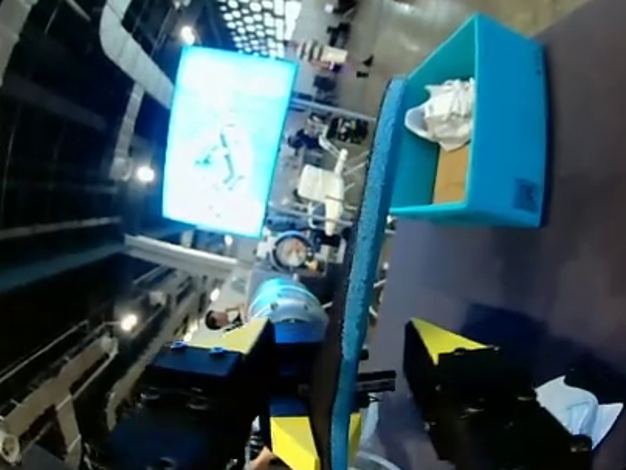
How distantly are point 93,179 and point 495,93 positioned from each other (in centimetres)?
579.3

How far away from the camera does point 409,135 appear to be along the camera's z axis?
0.715 m

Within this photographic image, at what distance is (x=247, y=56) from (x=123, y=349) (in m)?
6.458

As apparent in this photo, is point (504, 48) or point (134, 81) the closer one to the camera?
point (504, 48)

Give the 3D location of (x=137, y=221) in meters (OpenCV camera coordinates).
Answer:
(-3.553, -0.201, 5.911)

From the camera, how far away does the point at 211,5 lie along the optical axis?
5.591 meters

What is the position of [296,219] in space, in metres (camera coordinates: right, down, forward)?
(-0.180, -0.169, 3.602)

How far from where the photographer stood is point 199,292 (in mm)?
6614

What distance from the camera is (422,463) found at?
530 millimetres

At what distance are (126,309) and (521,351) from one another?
7.015m

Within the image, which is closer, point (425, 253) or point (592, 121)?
point (592, 121)

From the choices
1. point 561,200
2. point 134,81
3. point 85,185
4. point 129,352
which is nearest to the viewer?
point 561,200

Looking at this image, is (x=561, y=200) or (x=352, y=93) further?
(x=352, y=93)

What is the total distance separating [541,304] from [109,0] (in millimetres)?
5809

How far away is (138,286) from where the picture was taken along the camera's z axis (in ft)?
20.258

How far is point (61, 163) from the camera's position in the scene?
374.1 cm

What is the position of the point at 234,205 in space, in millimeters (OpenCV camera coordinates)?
(-454, -164, 1848)

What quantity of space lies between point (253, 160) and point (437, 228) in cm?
125.0

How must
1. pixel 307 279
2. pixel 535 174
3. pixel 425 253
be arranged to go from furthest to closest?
pixel 307 279 → pixel 425 253 → pixel 535 174

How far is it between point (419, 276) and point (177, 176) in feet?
4.926

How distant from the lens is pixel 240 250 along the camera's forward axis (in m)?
5.612

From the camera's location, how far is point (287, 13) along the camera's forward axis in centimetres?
575.6

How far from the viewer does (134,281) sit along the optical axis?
19.725 ft
